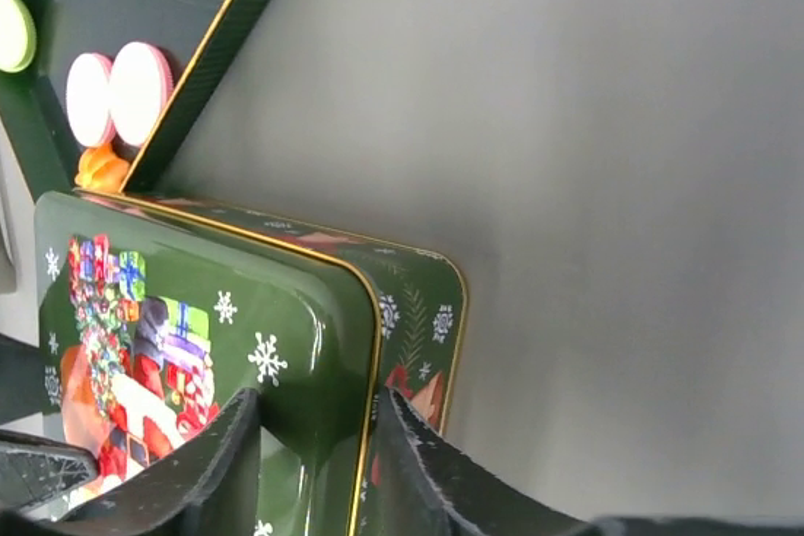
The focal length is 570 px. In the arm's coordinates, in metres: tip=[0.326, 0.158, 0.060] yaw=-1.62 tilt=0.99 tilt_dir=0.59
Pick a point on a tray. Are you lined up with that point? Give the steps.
Tray: at (199, 15)
Spot straight below the gripper: (322, 400)
Error right in the image ≈ -0.109 m
Error up in the image ≈ 0.132 m
Image right, in the arm's axes = (cos(yaw), sin(yaw)) = (cos(-1.62), sin(-1.62)) = (-0.049, -0.999)
Image up, in the arm's axes = (-sin(yaw), cos(yaw)) = (0.999, -0.049)
Move = error right × image right + error up × image up = -0.109 × (-0.049, -0.999) + 0.132 × (0.999, -0.049) = (0.137, 0.102) m
Goal = tip + move = (0.326, 0.158) + (0.137, 0.102) = (0.463, 0.260) m
Distance to move = √(0.137² + 0.102²) = 0.171 m
Lined up (within 0.02 m)? 0.171 ≥ 0.02, so no
